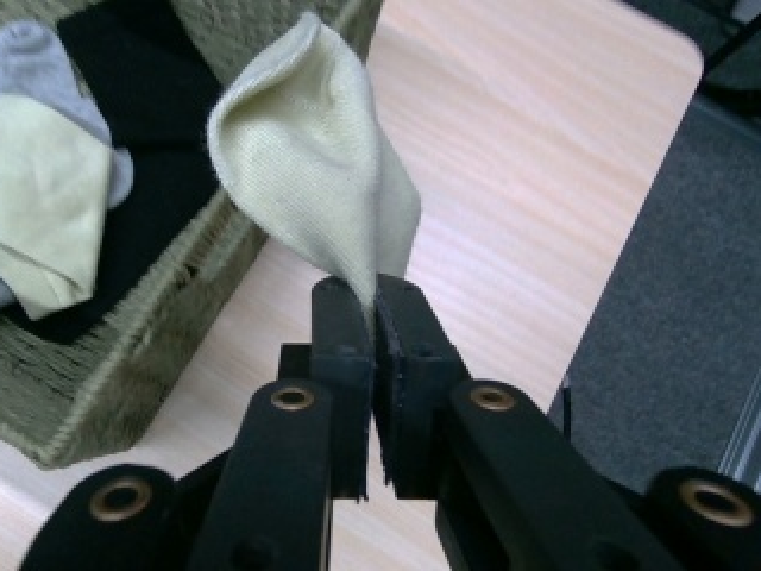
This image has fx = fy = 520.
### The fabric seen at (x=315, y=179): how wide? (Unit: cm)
~3.7 centimetres

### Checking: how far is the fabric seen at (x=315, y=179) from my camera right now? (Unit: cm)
~11.4 centimetres

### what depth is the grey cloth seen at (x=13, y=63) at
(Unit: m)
~0.310 metres

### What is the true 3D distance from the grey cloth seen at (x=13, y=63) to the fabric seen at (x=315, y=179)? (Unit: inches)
~11.4 inches

